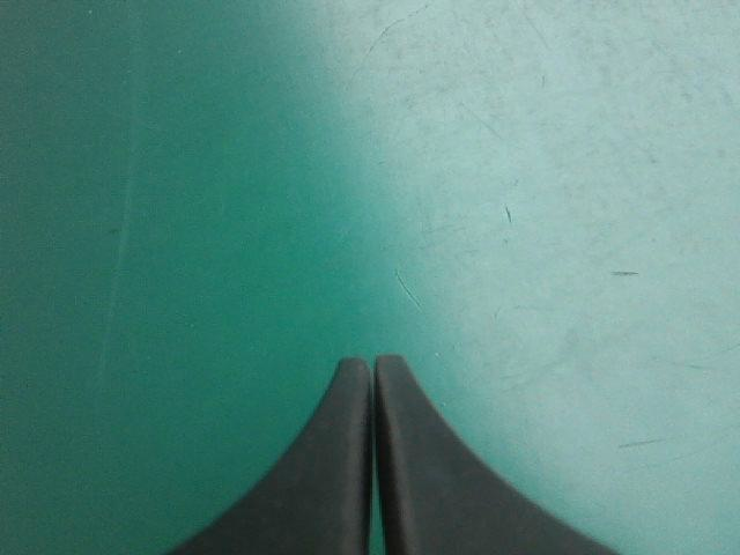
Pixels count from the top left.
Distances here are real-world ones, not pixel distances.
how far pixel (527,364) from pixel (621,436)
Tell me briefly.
Straight line: 38 mm.
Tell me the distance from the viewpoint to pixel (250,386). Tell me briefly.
Roughly 235 mm.
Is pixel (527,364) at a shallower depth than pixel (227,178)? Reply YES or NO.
YES
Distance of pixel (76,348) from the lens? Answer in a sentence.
It's about 260 mm away.
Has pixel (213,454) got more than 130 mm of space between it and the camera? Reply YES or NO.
YES
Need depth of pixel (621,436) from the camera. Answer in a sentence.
Pixel (621,436) sits about 199 mm away.
